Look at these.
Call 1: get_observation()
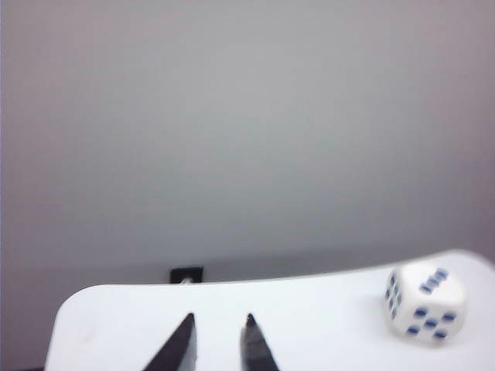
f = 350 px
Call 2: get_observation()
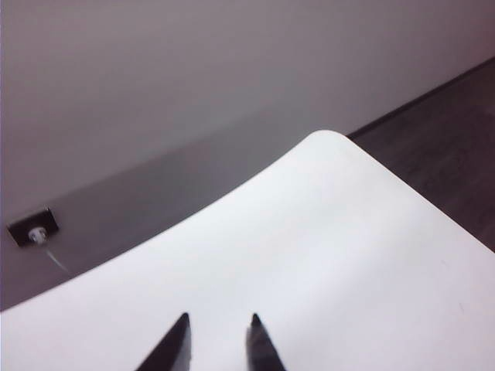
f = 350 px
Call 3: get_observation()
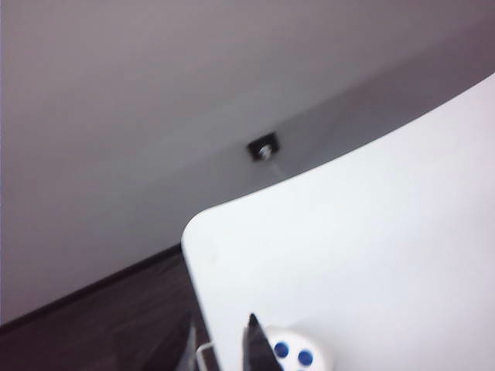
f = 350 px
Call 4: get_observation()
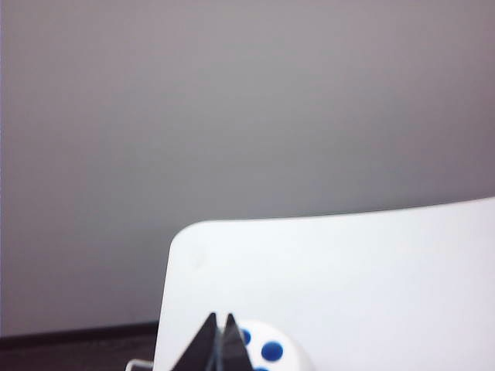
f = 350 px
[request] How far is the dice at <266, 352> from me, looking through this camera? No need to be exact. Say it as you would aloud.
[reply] Nine inches.
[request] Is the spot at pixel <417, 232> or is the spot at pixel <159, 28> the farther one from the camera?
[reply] The spot at pixel <159, 28>.
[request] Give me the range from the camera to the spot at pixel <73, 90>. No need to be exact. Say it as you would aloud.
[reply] Twenty-eight inches.
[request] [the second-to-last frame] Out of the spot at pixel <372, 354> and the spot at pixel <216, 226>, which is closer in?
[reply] The spot at pixel <372, 354>.
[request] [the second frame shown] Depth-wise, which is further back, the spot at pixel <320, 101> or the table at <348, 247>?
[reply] The spot at pixel <320, 101>.
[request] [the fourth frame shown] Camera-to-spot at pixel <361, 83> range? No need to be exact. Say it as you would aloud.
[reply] Thirty inches.
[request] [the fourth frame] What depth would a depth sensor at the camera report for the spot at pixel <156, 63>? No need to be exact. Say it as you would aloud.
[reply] Twenty-eight inches.
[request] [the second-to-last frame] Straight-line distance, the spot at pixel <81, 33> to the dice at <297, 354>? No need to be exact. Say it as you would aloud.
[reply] Twenty-four inches.
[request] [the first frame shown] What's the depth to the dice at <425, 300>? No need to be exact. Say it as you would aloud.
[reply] Seventeen inches.
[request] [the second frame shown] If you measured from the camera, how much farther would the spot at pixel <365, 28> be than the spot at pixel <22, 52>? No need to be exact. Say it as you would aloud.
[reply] Twenty-three inches.
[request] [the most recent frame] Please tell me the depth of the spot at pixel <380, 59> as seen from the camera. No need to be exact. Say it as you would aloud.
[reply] Twenty-nine inches.
